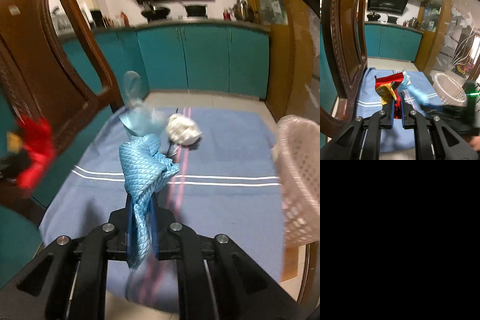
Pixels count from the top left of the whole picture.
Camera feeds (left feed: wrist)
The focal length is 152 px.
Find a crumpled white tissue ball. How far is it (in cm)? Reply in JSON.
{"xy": [184, 133], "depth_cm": 27.7}
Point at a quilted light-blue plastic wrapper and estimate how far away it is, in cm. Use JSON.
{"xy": [144, 162], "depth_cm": 13.3}
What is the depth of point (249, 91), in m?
1.103
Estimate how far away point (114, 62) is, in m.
0.934
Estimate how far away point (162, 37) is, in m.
1.054
